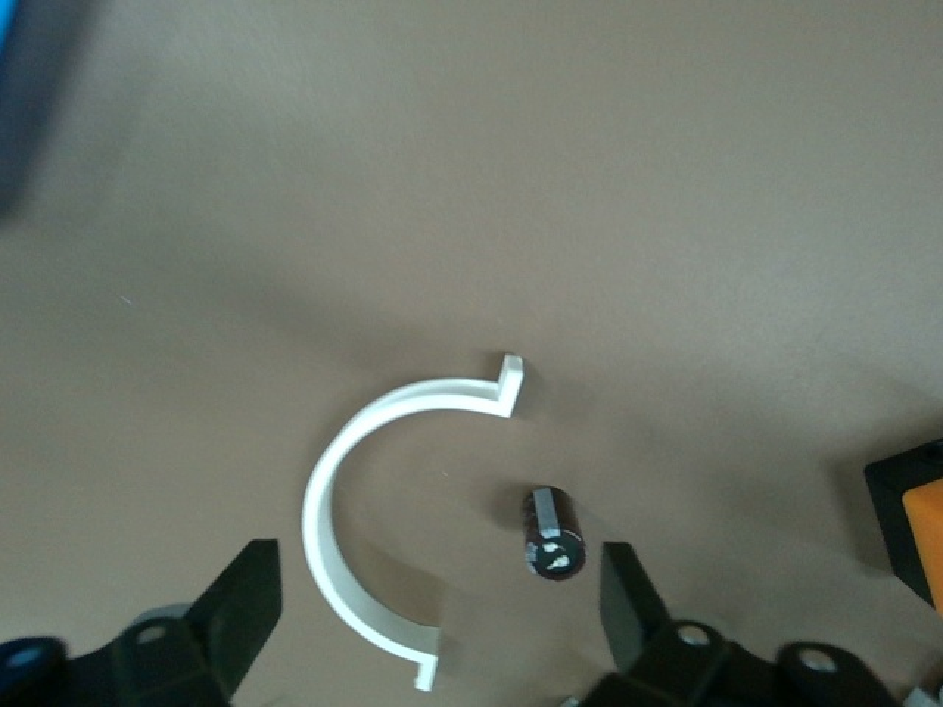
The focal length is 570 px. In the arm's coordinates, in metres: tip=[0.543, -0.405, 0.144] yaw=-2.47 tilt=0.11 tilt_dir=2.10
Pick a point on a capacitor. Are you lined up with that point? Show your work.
Capacitor: at (551, 535)
Spot straight below the gripper: (461, 421)
Error right in the image ≈ 0.044 m
Error up in the image ≈ -0.041 m
Image right, in the arm's axes = (cos(yaw), sin(yaw)) = (cos(-2.47), sin(-2.47)) = (-0.783, -0.622)
Image up, in the arm's axes = (-sin(yaw), cos(yaw)) = (0.622, -0.783)
Move = error right × image right + error up × image up = 0.044 × (-0.783, -0.622) + (-0.041) × (0.622, -0.783) = (-0.060, 0.005) m
Goal = tip + move = (0.543, -0.405) + (-0.060, 0.005) = (0.483, -0.400) m
Distance to move = √((-0.060)² + 0.005²) = 0.060 m
Lined up (within 0.02 m)? 0.060 ≥ 0.02, so no
